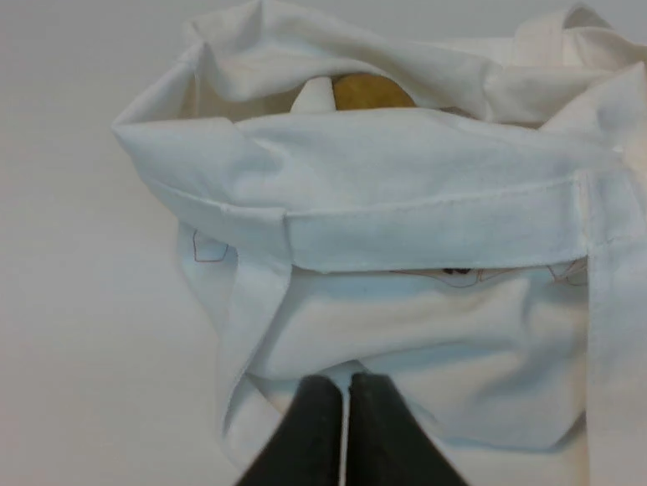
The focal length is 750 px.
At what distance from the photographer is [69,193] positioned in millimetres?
385

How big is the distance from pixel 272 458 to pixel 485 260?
179 mm

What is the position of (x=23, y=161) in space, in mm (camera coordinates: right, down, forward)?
(-159, -43, 404)

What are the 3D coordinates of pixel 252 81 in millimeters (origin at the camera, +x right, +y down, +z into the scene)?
(-29, -67, 313)

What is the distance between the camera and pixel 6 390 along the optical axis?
0.291m

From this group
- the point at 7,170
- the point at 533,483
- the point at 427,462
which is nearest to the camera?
the point at 427,462

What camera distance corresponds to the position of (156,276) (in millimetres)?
340

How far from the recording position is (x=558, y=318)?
266 mm

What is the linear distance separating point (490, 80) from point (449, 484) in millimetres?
258

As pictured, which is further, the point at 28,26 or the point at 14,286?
the point at 28,26

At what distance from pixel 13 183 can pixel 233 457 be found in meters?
0.204

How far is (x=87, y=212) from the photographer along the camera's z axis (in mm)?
373

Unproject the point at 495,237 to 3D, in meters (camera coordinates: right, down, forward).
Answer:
(0.058, -0.002, 0.253)

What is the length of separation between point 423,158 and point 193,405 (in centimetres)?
12.8

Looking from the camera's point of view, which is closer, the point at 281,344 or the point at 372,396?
the point at 372,396

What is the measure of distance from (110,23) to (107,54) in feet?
0.158

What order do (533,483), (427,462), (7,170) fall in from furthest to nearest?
(7,170), (533,483), (427,462)

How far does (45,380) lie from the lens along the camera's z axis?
0.295 meters

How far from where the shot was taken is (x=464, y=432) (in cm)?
27.5

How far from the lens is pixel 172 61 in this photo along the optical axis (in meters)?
0.490

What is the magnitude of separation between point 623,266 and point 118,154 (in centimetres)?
26.8

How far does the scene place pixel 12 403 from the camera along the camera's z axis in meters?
0.287
